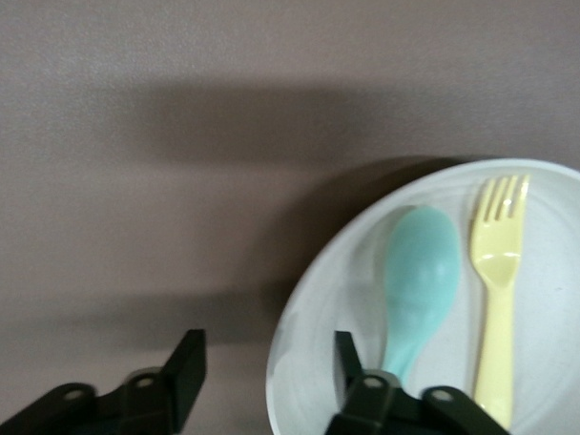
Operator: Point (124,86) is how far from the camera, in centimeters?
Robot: 14.5 centimeters
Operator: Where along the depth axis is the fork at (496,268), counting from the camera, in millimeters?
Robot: 187 millimeters
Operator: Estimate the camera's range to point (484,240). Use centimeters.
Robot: 18.2 centimeters
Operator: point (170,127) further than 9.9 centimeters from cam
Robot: yes
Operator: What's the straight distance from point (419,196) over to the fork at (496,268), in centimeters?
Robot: 5.9 centimeters
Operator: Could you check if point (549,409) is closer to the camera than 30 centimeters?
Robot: yes
